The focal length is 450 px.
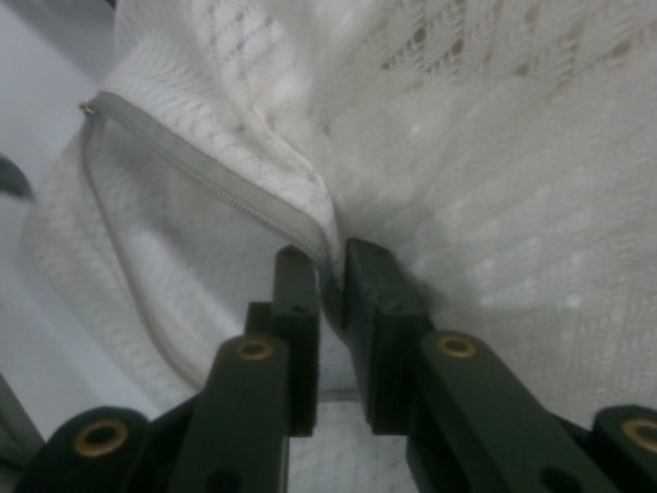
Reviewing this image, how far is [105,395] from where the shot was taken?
17.0cm

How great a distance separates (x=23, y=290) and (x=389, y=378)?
0.184 meters

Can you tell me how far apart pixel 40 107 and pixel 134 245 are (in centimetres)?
12.3

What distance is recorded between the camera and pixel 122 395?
169 millimetres

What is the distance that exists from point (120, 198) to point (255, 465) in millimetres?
131

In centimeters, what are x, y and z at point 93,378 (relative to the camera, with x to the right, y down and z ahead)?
(-9.5, 5.4, 17.2)

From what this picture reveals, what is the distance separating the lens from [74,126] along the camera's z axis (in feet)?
0.686

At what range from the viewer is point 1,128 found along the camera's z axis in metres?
0.215

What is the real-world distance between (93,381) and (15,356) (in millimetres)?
40

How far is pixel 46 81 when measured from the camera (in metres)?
0.220

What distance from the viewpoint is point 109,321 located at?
0.168 m

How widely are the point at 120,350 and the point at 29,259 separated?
0.067 m

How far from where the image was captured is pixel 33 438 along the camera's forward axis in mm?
297

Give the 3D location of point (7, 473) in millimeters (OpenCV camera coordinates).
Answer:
(-230, 163, 298)

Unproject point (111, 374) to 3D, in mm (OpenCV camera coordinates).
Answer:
(-87, 52, 172)

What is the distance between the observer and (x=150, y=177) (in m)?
0.152

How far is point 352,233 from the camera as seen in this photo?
0.113m
